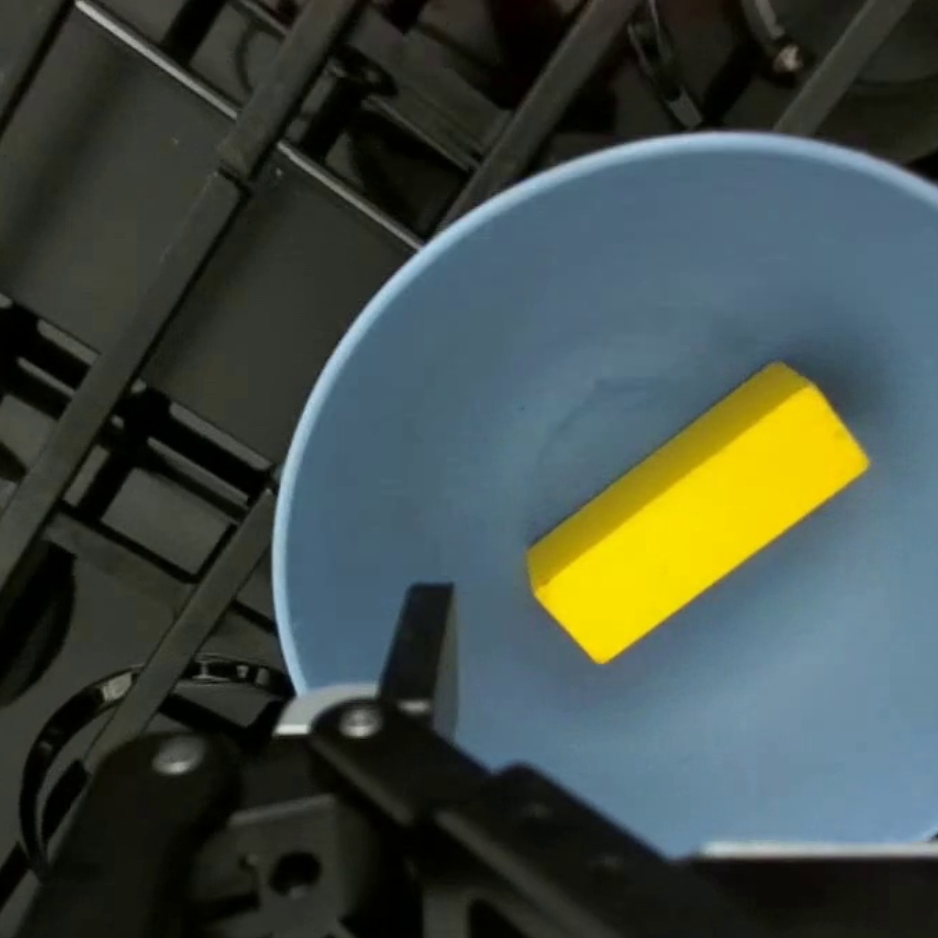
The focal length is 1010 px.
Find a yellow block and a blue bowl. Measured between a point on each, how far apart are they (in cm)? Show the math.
Yellow block: at (760, 461), depth: about 23.5 cm
Blue bowl: at (692, 258), depth: about 21.9 cm
Offset in the image plane: about 4.7 cm
Depth offset = 23.5 - 21.9 = 1.6 cm
Distance = sqrt(offset in the image plane^2 + depth offset^2) = sqrt(4.7^2 + 1.6^2) = 5.0 cm
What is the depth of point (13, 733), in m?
0.343
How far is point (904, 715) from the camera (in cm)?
24.0
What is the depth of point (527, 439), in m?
0.259
